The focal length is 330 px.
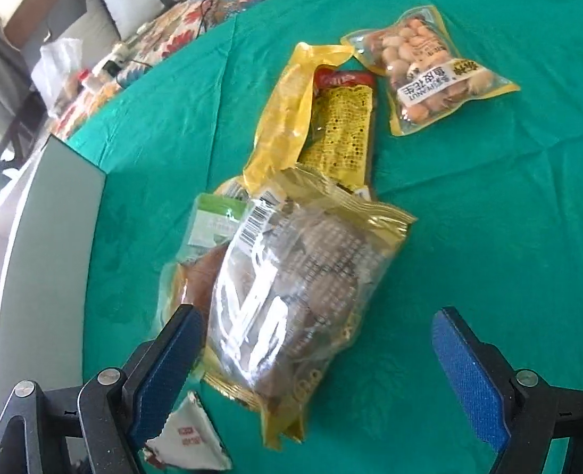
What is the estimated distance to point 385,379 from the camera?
0.490 feet

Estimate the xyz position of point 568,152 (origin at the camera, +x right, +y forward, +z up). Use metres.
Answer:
(0.164, 0.138, 0.048)

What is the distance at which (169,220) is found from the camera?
0.908 feet

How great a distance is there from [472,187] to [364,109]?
9.0cm

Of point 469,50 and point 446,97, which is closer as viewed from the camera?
point 446,97

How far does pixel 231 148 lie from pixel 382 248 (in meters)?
0.18

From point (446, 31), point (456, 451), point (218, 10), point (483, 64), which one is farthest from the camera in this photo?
point (218, 10)

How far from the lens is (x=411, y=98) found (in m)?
0.18

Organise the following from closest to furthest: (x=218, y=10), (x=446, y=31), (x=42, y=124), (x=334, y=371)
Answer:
(x=334, y=371) < (x=446, y=31) < (x=218, y=10) < (x=42, y=124)

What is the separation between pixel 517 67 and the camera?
17.2cm

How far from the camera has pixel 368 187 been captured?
0.19m

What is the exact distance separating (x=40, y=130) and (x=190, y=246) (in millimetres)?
1679

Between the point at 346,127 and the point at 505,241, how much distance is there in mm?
123

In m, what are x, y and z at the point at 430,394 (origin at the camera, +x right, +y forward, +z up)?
(0.066, 0.136, -0.078)

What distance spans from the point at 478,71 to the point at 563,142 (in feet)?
0.24

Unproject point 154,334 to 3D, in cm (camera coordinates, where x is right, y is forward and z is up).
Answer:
(-10.9, 23.5, -7.7)

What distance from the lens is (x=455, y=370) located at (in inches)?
3.46

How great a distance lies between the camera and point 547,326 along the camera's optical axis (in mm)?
119

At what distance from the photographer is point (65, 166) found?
323 mm

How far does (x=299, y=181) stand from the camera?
154 mm

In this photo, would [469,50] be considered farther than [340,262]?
Yes

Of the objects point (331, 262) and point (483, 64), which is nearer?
point (331, 262)

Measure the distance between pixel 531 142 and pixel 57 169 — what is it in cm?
45.3
